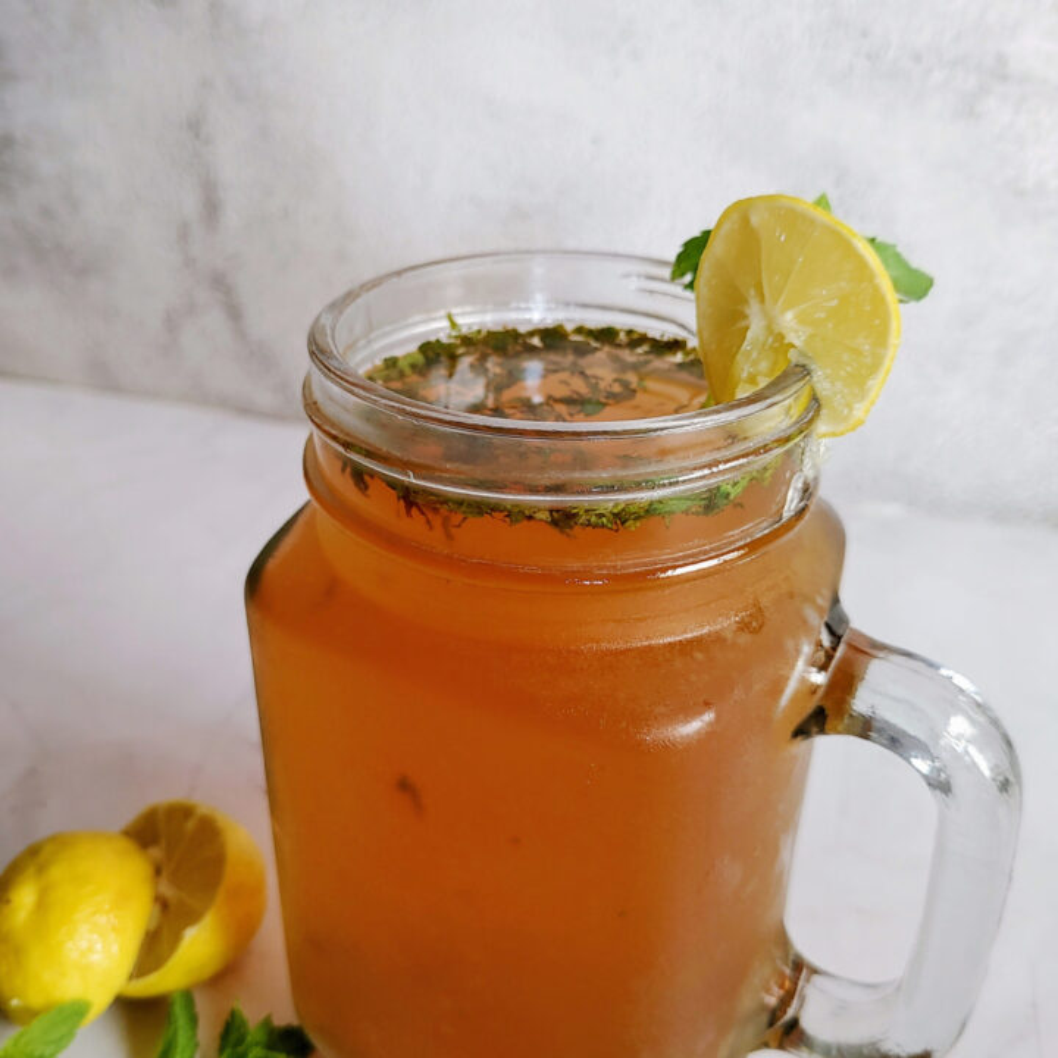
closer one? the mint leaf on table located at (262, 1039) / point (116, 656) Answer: The mint leaf on table located at (262, 1039).
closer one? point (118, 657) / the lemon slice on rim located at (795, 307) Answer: The lemon slice on rim located at (795, 307).
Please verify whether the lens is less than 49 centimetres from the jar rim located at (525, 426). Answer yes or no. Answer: Yes.
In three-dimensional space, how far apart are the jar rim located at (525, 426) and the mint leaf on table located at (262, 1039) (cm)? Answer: 12 centimetres.
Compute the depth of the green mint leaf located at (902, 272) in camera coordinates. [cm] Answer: 27 centimetres.
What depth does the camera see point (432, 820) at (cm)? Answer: 26 centimetres.
